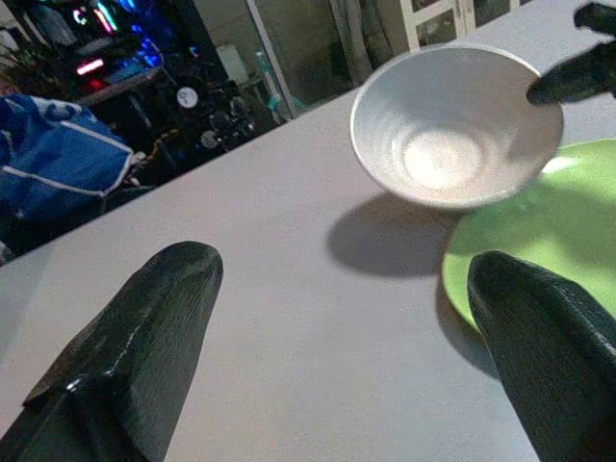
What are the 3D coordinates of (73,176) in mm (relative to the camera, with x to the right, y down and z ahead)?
(-456, -99, 739)

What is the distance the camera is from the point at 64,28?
41.87 inches

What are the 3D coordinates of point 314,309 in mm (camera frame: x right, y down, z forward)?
(0, 63, 309)

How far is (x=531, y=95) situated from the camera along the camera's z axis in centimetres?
29.0

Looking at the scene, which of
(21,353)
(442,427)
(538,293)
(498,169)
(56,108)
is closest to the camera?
(538,293)

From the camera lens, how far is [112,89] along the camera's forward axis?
0.948 metres

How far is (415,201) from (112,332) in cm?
25.6

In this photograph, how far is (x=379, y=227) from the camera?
36.4 centimetres

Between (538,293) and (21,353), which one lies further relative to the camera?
(21,353)

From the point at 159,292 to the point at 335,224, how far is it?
1.055 ft

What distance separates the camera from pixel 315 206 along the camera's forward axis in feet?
1.401

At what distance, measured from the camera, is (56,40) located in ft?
3.484

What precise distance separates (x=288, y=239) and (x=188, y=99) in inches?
27.39

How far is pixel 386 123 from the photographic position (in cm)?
35.4

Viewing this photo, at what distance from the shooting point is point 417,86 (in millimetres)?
352

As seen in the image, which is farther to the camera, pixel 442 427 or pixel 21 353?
pixel 21 353

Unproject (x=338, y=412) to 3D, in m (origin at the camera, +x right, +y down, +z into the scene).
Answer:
(0.015, 0.111, 0.236)

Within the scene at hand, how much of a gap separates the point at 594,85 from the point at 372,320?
208 millimetres

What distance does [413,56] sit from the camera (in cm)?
34.1

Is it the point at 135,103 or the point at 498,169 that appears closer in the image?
the point at 498,169

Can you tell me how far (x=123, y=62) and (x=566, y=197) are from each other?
119.8 centimetres

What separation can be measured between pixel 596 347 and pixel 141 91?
3.539 ft

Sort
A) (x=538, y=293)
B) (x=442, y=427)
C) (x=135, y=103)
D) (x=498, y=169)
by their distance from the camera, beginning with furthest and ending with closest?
(x=135, y=103) > (x=498, y=169) > (x=442, y=427) > (x=538, y=293)
